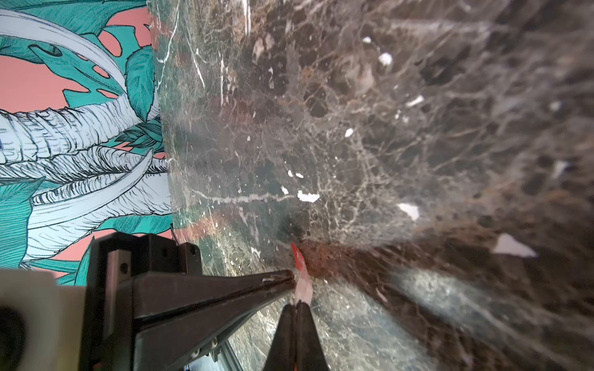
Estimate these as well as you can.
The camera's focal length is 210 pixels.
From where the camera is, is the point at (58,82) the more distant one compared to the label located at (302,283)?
yes
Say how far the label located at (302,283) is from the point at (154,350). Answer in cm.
7.6 centimeters
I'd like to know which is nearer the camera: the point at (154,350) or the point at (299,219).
the point at (154,350)
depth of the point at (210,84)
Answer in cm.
22.3 centimeters
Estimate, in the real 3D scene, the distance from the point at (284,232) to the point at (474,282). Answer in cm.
10.5 centimeters
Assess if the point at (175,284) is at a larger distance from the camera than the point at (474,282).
yes
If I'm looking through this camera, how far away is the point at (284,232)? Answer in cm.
14.9 centimeters
